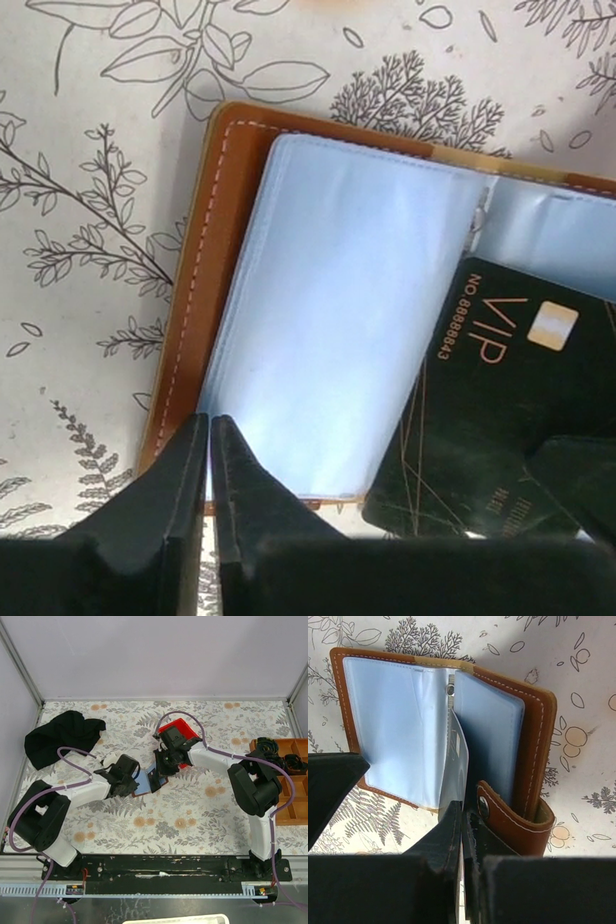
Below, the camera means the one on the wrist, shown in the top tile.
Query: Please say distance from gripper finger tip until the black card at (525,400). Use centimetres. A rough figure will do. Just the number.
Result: 8
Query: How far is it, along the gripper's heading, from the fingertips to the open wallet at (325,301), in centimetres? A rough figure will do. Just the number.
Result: 2
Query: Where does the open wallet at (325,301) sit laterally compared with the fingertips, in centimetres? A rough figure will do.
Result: right: 3
